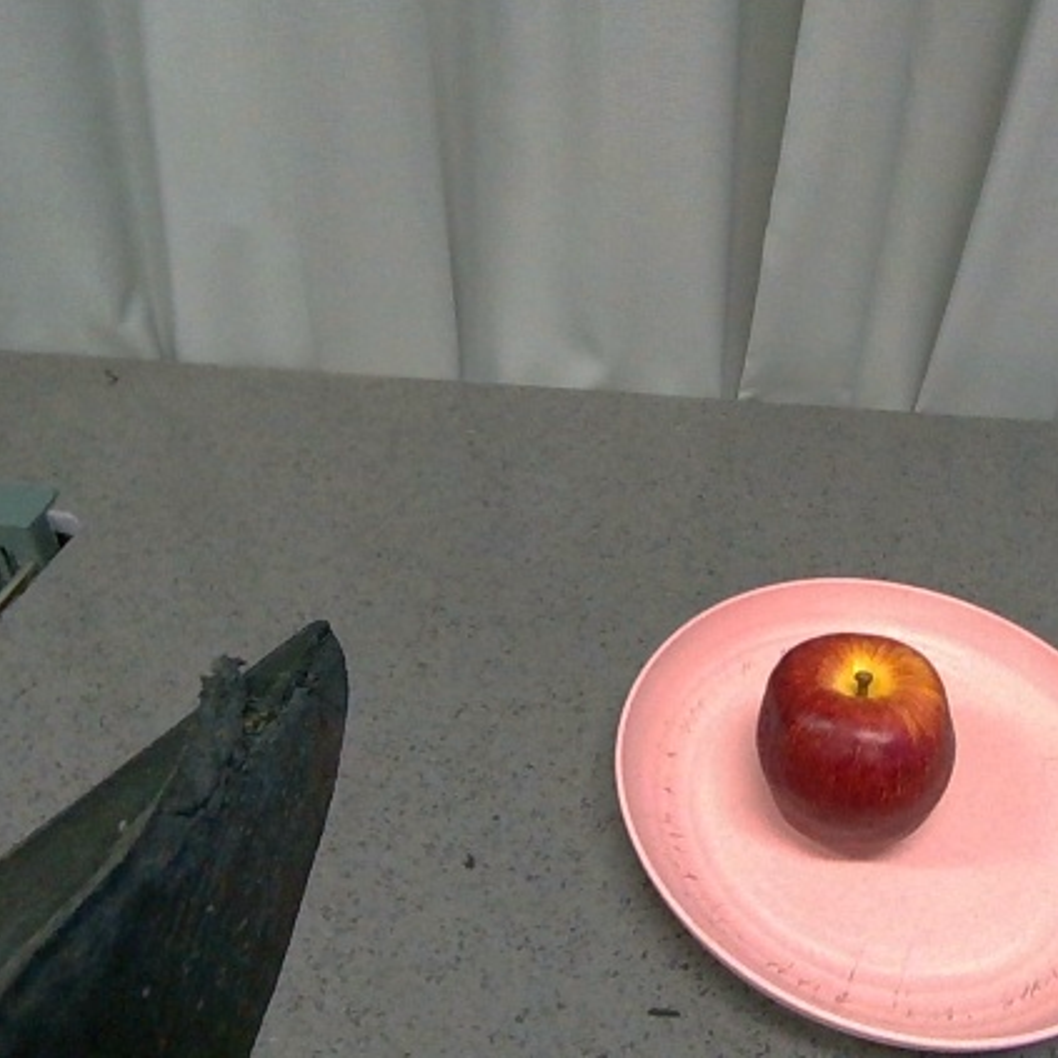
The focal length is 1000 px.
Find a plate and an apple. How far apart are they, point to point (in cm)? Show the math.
Plate: at (1019, 914), depth ≈ 37.9 cm
Apple: at (851, 731), depth ≈ 36.2 cm
Offset in the image plane ≈ 10.1 cm
Depth offset = 37.9 - 36.2 = 1.7 cm
Total distance = √(offset in the image plane² + depth offset²) = √(10.1² + 1.7²) = 10.2 cm
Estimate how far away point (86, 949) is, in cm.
6.1
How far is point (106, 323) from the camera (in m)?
0.71
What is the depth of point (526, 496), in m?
0.61
